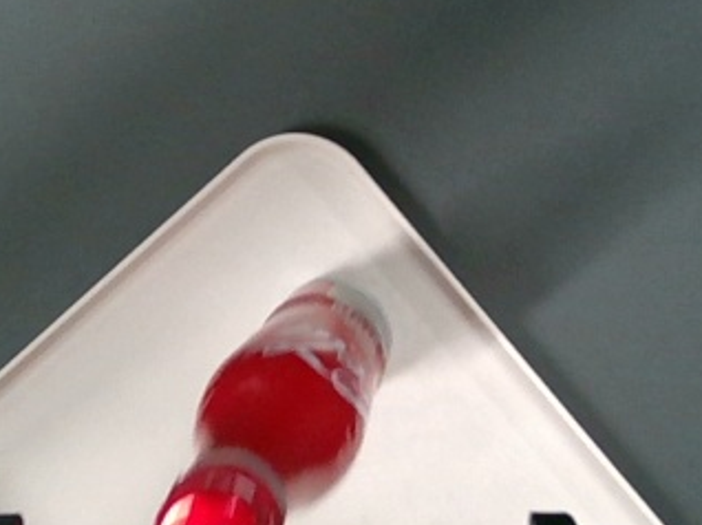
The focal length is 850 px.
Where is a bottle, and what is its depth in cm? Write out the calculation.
Location: (283, 406)
Edge pixels: (202, 399), (337, 479)
Size in the image = √((337 - 202)² + (479 - 399)²) = 157 px
Physical size ≈ 4.5 cm
Distance = focal length · physical size / size in the image = 850 · 4.5 / 157 = 24.4 cm
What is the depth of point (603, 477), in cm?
35.5
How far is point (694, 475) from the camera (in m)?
0.351
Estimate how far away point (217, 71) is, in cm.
35.6
